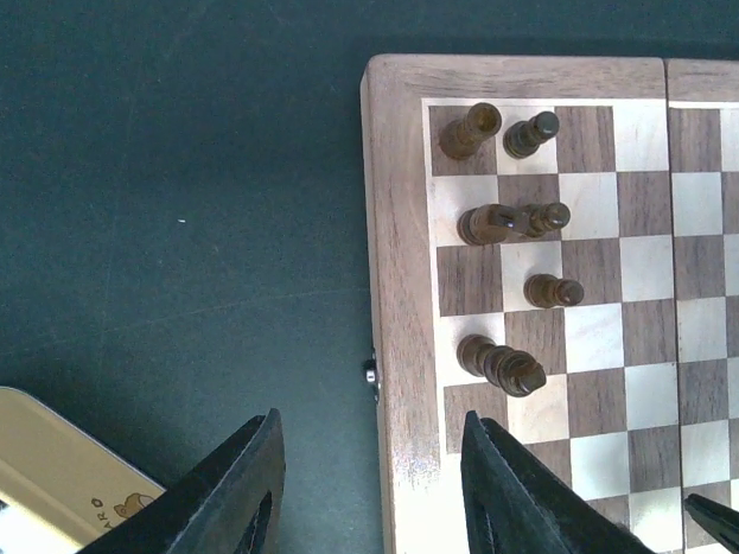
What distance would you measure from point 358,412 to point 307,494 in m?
0.045

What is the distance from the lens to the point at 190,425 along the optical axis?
0.691 feet

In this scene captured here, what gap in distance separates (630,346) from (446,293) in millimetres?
95

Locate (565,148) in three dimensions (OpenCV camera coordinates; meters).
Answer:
(0.089, -0.059, 0.212)

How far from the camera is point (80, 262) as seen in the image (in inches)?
7.97

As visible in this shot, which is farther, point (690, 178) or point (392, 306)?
point (690, 178)

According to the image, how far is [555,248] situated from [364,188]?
0.093m

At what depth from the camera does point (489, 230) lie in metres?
0.176

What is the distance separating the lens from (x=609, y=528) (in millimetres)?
54

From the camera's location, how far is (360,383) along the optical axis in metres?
0.223

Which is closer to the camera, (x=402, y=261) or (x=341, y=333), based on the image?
(x=402, y=261)

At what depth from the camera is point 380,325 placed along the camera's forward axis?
20.3cm

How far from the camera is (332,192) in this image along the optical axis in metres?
0.220

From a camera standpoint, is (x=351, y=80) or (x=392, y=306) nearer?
(x=392, y=306)

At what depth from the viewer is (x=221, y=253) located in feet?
0.695

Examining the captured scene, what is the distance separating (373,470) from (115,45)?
227 mm

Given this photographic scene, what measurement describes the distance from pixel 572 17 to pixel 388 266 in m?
0.167

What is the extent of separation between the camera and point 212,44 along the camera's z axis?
0.691 ft

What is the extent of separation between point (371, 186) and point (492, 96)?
0.068m

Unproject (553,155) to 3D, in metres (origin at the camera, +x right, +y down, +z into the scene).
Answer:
(0.084, -0.055, 0.211)

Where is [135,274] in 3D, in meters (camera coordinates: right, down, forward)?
(-0.104, -0.001, 0.206)
